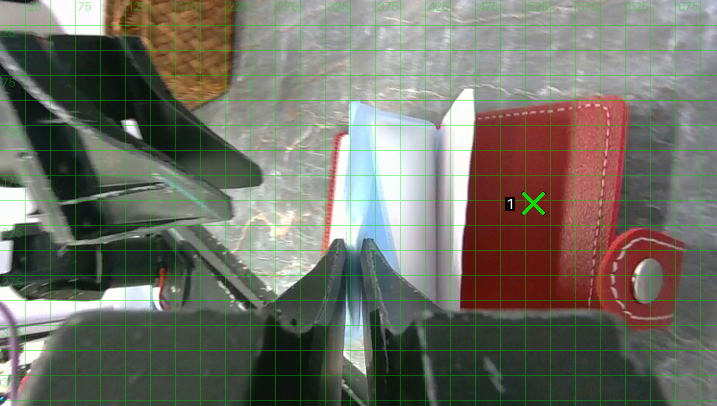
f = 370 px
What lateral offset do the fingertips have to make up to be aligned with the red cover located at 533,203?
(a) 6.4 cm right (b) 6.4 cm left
(a)
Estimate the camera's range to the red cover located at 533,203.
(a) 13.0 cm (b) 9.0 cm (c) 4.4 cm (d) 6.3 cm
(a)
